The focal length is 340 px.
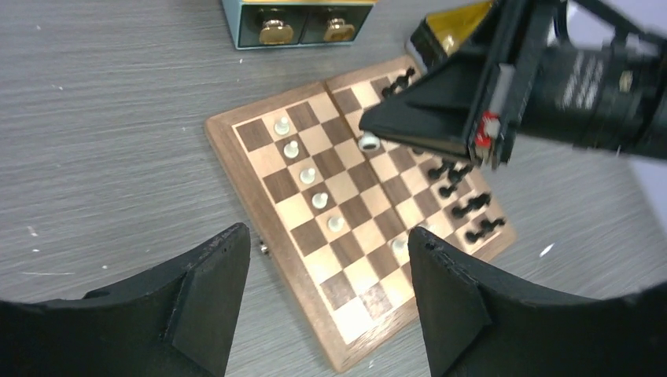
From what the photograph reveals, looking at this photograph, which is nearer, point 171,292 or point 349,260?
point 171,292

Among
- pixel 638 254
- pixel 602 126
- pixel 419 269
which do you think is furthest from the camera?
pixel 638 254

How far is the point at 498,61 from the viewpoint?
195 millimetres

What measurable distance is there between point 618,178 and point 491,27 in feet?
1.799

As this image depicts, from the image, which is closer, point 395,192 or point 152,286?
point 152,286

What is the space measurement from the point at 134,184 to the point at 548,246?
1.755 feet

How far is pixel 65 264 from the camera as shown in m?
0.298

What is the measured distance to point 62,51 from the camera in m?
0.348

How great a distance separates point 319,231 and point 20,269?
0.263 m

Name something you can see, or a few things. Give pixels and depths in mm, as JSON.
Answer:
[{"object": "board", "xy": [240, 169], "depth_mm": 347}]

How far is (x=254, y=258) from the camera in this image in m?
0.351

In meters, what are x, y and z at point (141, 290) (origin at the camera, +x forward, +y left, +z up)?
(0.076, 0.043, -0.023)

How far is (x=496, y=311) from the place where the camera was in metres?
0.068

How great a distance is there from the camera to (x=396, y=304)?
0.358 metres

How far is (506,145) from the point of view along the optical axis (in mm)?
206

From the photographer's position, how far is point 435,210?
407 mm

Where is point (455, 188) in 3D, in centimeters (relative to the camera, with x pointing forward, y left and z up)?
(40.9, -14.8, 0.2)

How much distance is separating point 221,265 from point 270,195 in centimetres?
24.1
